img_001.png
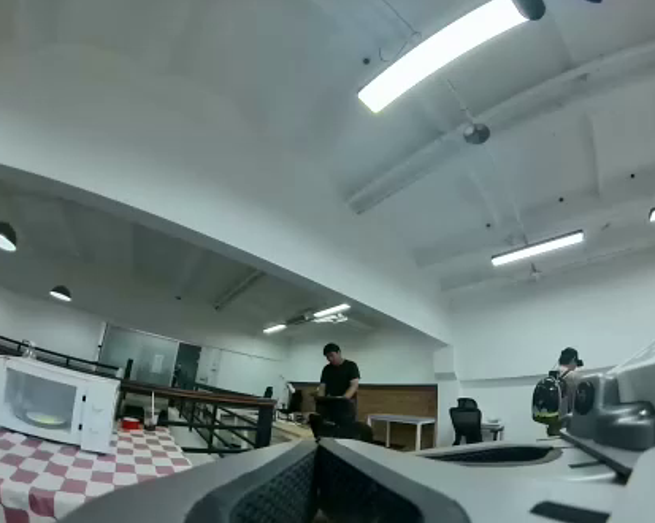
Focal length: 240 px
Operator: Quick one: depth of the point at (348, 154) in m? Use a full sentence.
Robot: The point at (348, 154) is at a depth of 2.68 metres.
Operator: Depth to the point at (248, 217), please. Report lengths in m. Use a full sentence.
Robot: Looking through the camera, the point at (248, 217) is about 2.09 metres away.
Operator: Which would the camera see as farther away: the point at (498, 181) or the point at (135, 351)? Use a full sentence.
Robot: Of the pair the point at (498, 181) and the point at (135, 351), the one farther out is the point at (135, 351).
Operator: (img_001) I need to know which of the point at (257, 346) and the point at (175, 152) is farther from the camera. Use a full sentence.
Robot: Measured from the camera, the farther of the point at (257, 346) and the point at (175, 152) is the point at (257, 346).
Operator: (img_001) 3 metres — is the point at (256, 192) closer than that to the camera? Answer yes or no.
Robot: yes
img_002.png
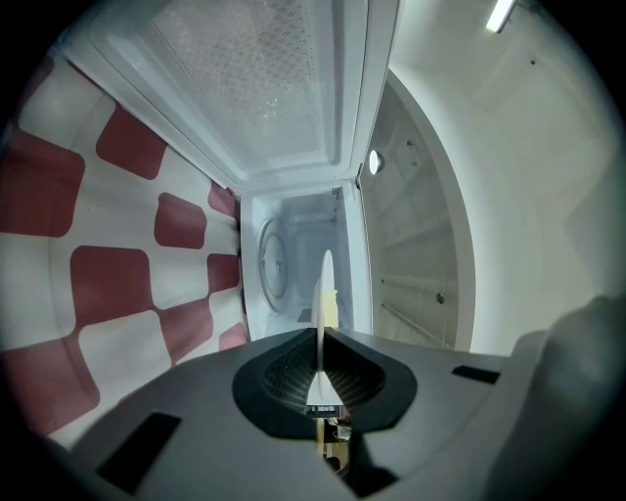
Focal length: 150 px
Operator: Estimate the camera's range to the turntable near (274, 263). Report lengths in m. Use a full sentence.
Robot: In camera coordinates, the turntable near (274, 263) has a depth of 0.36 metres.
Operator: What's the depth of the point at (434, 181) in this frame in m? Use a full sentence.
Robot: Along the camera's viewing axis, the point at (434, 181) is 2.13 metres out.
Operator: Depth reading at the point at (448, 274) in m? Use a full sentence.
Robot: In this image, the depth of the point at (448, 274) is roughly 2.14 metres.
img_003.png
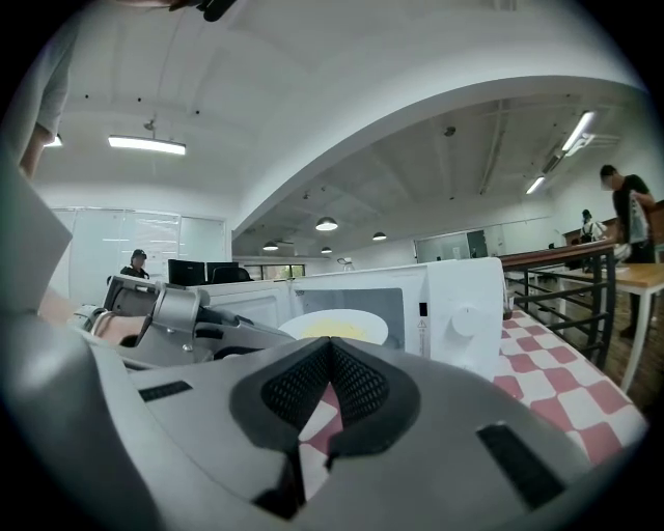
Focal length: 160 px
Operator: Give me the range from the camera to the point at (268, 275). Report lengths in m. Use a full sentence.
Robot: The point at (268, 275) appears at a camera distance of 5.42 metres.
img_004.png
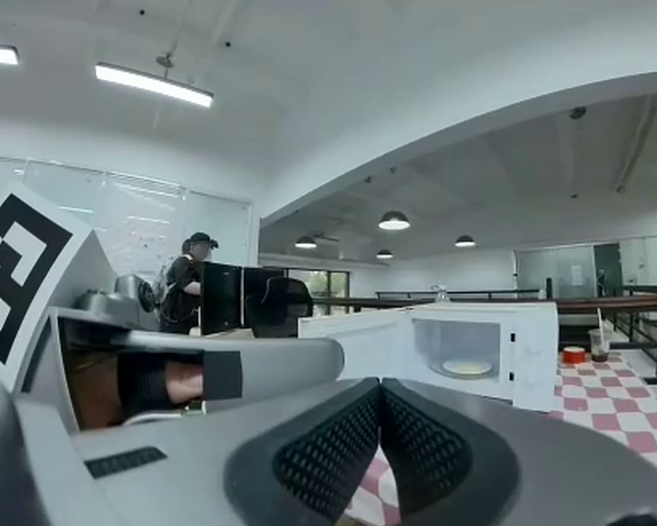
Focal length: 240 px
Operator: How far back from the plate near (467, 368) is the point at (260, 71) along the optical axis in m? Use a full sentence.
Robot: From the camera, the point at (260, 71) is more distant than the plate near (467, 368) by 2.00 metres.
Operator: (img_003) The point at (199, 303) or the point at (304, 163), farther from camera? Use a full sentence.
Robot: Of the point at (199, 303) and the point at (304, 163), the one sitting further away is the point at (304, 163).
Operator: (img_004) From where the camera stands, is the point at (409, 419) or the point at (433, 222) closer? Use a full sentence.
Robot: Depth-wise, of the point at (409, 419) and the point at (433, 222), the nearer is the point at (409, 419).
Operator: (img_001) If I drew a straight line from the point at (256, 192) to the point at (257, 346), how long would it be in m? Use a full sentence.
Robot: Going straight from the point at (256, 192) to the point at (257, 346) covers 4.24 metres.
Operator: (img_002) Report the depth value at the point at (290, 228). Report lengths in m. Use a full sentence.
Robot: The point at (290, 228) lies at roughly 0.51 metres from the camera.
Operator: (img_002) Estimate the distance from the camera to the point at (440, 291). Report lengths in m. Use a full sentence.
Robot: By my estimate, the point at (440, 291) is 2.34 metres from the camera.
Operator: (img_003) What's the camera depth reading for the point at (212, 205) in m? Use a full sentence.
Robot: The point at (212, 205) lies at roughly 2.65 metres from the camera.
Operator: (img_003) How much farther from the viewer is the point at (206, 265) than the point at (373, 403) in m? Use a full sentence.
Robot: The point at (206, 265) sits deeper in the scene than the point at (373, 403), by 1.29 metres.
